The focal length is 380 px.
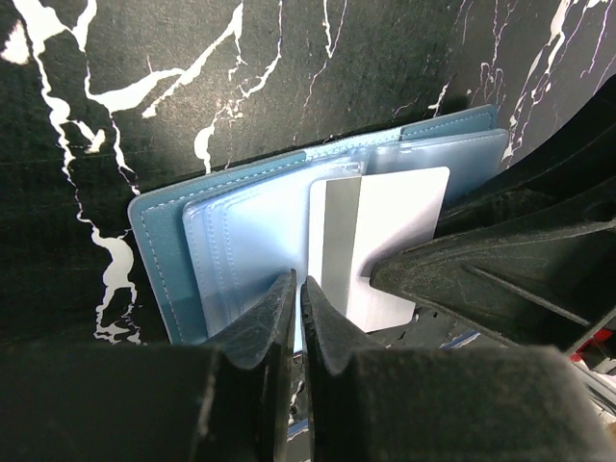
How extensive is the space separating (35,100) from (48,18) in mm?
17

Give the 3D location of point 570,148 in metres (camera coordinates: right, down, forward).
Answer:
(0.103, -0.033, 0.143)

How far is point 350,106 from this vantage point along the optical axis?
130 mm

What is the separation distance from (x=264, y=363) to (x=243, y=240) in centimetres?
6.4

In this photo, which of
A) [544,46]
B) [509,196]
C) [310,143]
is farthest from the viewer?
[544,46]

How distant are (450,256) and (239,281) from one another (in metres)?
0.079

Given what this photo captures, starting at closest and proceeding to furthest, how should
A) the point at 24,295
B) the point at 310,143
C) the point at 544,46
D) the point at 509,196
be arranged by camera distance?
the point at 24,295 < the point at 310,143 < the point at 509,196 < the point at 544,46

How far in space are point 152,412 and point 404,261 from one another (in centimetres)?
12.5

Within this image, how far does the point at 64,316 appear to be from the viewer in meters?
0.109

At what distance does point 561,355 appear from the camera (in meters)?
0.034

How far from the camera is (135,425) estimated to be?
30 millimetres

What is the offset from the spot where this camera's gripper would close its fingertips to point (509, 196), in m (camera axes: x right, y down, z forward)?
(0.085, -0.034, 0.001)

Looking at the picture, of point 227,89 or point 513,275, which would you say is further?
point 513,275

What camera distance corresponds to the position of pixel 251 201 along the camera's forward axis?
0.118 metres

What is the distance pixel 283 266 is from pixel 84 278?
0.065m

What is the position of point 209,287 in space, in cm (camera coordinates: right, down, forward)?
(-3.0, 1.8, 12.4)

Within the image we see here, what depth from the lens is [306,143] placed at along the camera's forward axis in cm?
12.7

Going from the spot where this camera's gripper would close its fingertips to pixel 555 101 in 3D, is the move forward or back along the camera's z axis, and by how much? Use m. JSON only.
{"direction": "forward", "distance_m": 0.064}

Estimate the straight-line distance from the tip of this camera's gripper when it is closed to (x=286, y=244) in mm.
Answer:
20

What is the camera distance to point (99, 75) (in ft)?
0.275

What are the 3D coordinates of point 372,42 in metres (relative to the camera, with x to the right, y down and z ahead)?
(0.023, -0.062, 0.121)

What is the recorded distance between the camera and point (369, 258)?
0.501 ft

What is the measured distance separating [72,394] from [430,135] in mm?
148

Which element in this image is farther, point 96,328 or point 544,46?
point 544,46

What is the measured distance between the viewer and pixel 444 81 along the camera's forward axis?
0.494 ft

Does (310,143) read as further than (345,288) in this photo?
No

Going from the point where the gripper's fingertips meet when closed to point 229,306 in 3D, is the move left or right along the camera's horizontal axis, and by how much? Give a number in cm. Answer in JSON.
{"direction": "left", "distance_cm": 2.3}
